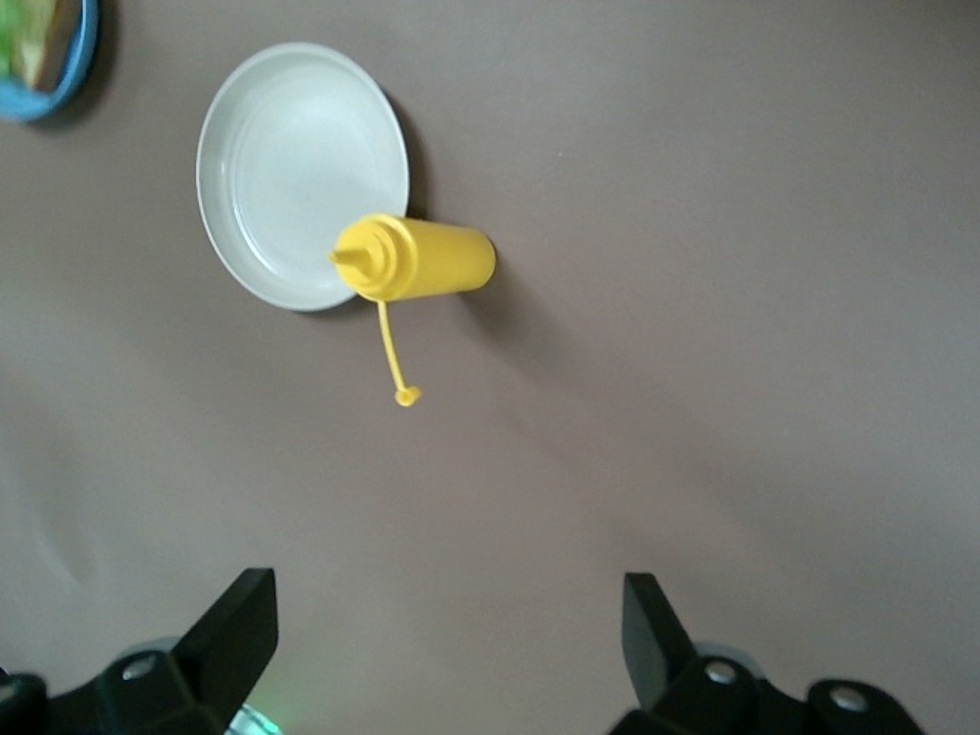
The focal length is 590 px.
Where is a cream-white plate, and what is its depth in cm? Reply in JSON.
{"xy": [300, 149], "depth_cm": 47.3}
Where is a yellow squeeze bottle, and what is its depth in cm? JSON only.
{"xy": [392, 259], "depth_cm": 30.7}
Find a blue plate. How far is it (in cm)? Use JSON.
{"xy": [32, 107], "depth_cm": 53.7}
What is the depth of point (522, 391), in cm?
45.4
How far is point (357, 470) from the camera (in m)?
0.52
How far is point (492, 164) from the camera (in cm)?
43.0
